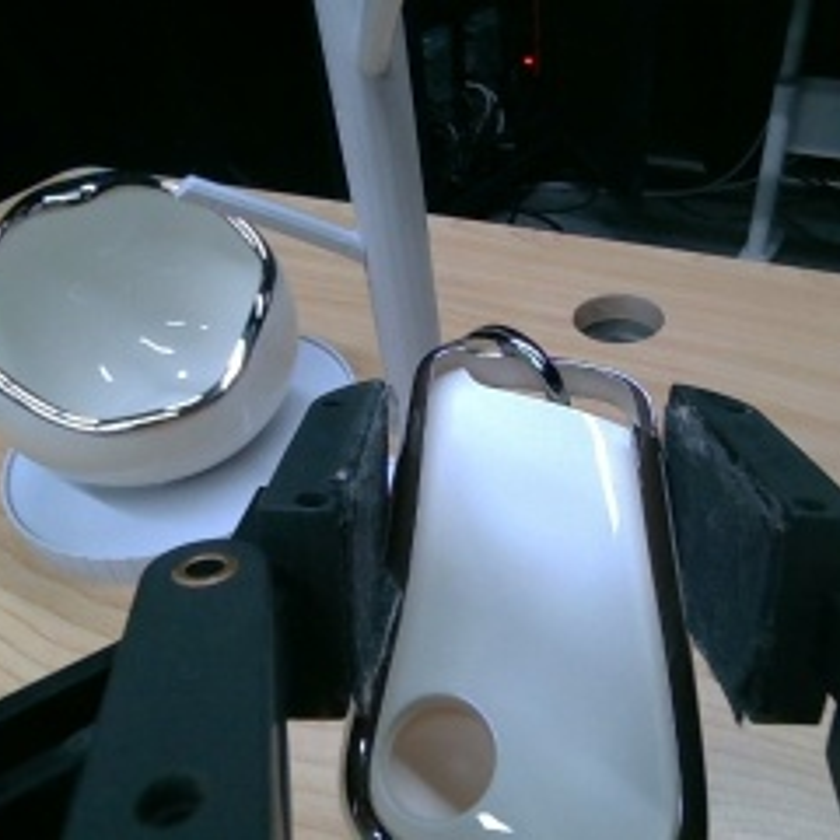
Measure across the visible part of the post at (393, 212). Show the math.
Physical size ≈ 1.8 cm
Edges: (359, 218), (425, 208)
Size in the image = √((425 - 359)² + (218 - 208)²) = 67 px
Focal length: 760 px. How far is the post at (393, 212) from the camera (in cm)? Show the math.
Depth = focal length · physical size / size in the image = 760 · 1.8 / 67 = 20.4 cm
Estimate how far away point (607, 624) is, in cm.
8.1
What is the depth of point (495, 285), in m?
0.464
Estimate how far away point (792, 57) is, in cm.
141.0
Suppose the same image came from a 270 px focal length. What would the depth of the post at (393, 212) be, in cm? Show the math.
Depth = focal length · physical size / size in the image = 270 · 1.8 / 67 = 7.3 cm
